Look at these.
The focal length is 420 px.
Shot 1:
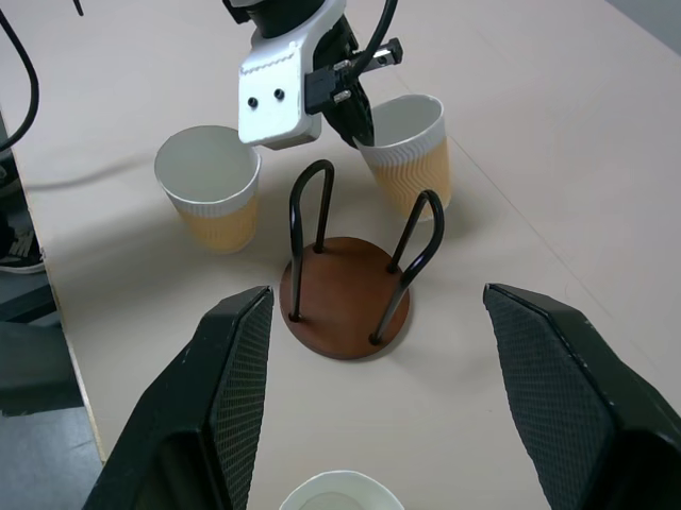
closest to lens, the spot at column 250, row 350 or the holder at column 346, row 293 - the spot at column 250, row 350
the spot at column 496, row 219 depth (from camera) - 41.1cm
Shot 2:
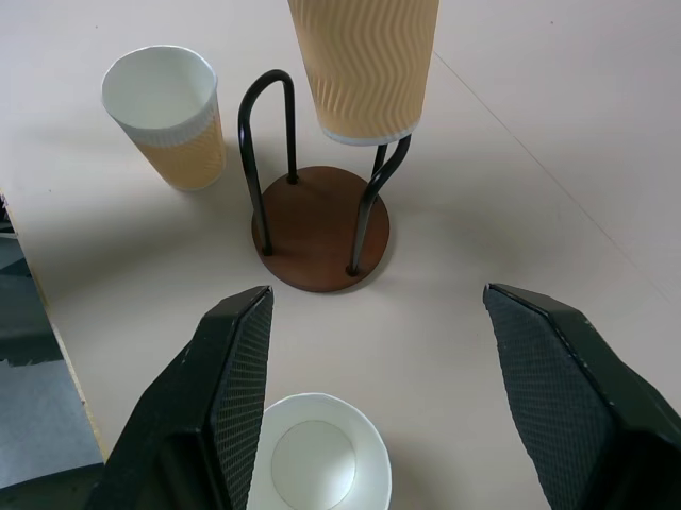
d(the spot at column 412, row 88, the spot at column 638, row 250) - 27.6cm
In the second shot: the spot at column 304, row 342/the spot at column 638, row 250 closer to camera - the spot at column 304, row 342
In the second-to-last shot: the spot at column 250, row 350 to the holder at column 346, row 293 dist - 27.0cm
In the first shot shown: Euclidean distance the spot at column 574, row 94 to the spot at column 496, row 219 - 24.1cm
